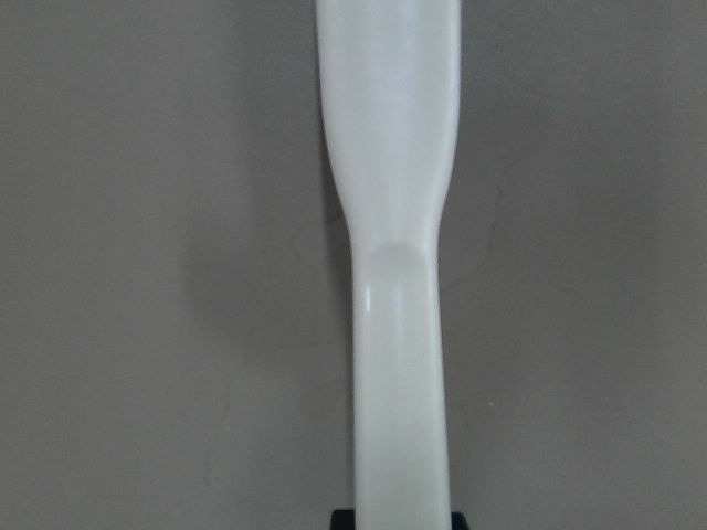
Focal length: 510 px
Of the point at (x=434, y=277) and the point at (x=262, y=448), the one farther from the camera is the point at (x=262, y=448).
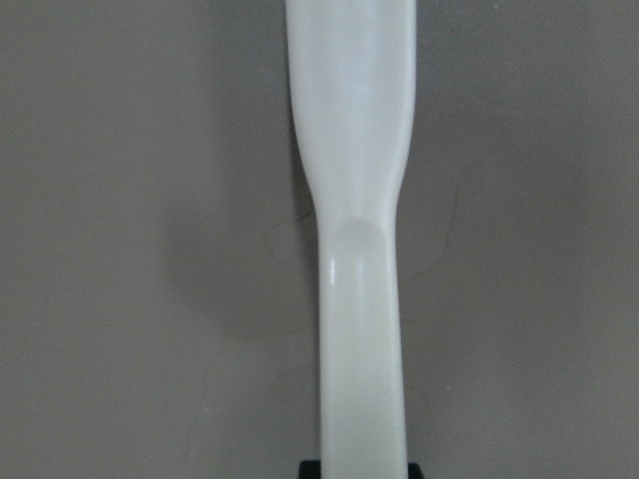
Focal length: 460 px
Of the point at (x=491, y=45) and the point at (x=292, y=31), the one farther from the camera is the point at (x=491, y=45).
